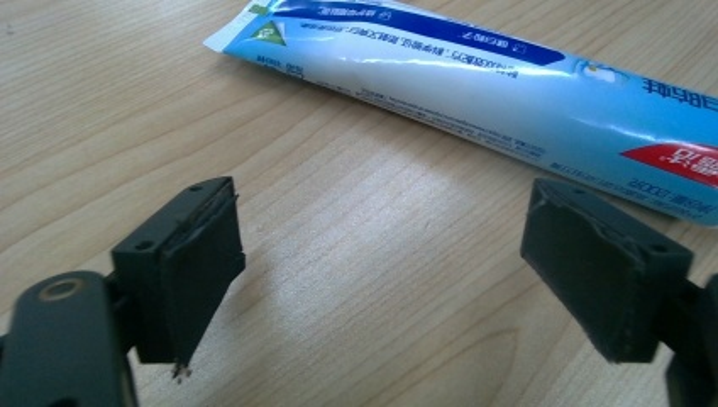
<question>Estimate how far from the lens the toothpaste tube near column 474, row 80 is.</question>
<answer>4.7 inches</answer>
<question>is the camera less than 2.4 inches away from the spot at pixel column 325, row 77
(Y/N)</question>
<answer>N</answer>
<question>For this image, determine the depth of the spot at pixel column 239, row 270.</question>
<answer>4.4 inches</answer>
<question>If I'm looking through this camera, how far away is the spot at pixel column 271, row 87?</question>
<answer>5.8 inches</answer>
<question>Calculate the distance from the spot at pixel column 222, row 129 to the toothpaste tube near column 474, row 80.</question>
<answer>3.6 inches</answer>
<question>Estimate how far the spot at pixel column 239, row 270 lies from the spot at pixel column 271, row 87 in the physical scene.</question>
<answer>3.0 inches</answer>
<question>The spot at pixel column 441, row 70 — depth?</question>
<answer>4.8 inches</answer>
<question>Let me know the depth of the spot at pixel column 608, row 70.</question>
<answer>4.5 inches</answer>
